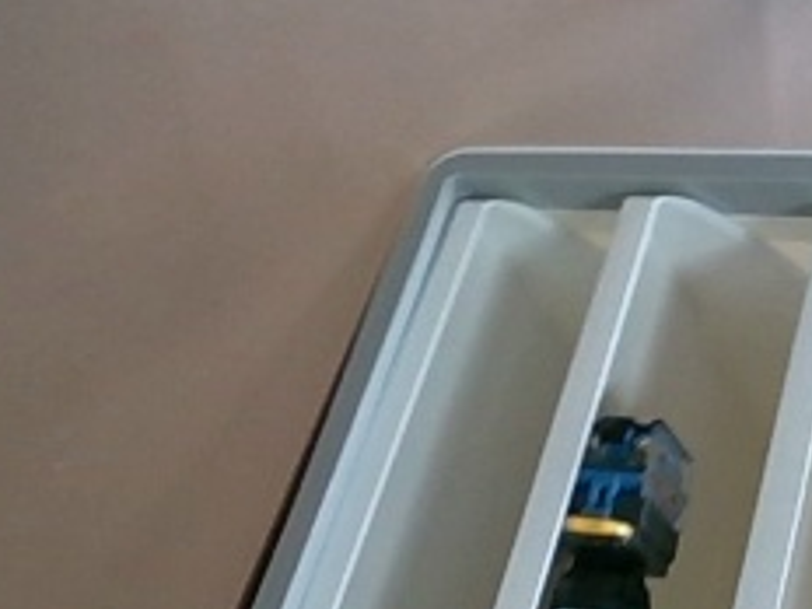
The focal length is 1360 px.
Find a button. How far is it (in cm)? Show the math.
Location: (607, 568)
Endpoints: (557, 547), (671, 568)
Apparent span = √((671 - 557)² + (568 - 547)²) = 116 px
True span ≈ 3.4 cm
Depth = focal length × true span / apparent span = 1360 × 3.4 / 116 = 39.9 cm
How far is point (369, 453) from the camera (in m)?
0.43
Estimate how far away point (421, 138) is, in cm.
49.0
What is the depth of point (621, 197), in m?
0.46
